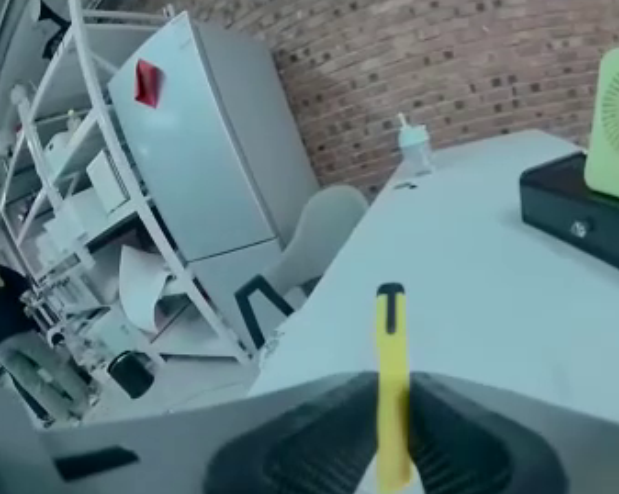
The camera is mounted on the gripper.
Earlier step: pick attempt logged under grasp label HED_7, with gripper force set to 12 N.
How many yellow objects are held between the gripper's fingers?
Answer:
There is one yellow object between the fingers.
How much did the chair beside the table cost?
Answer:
Can't tell from the photo.
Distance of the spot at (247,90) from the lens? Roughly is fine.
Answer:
approximately 1031 millimeters
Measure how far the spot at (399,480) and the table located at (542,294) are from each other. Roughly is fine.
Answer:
approximately 236 millimeters
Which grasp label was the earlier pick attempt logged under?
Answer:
It was logged under grasp label HED_7.
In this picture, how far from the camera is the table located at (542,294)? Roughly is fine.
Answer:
approximately 214 millimeters
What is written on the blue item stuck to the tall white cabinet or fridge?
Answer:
The item stuck there is red, not blue, and no writing can be made out on it.
